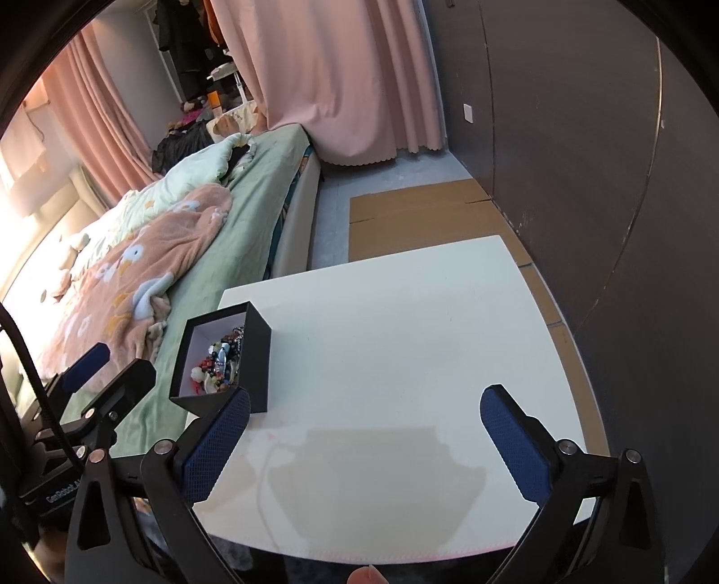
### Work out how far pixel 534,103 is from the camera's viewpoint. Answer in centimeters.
51 cm.

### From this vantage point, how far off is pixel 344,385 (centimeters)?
28 cm.

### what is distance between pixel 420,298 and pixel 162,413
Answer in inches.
15 in.

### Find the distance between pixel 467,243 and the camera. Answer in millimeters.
357 mm.

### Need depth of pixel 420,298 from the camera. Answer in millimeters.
323 mm.

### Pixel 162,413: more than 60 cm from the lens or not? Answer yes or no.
No.

